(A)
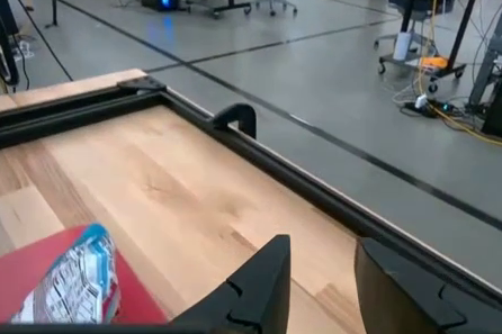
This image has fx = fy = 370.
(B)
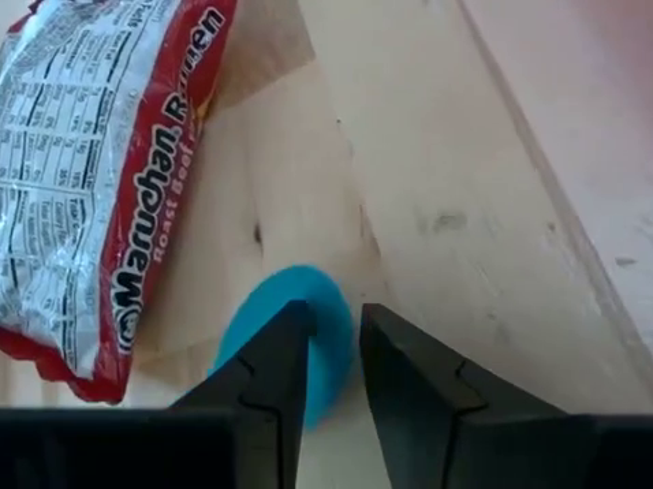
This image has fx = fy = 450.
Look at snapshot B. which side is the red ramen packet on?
Left
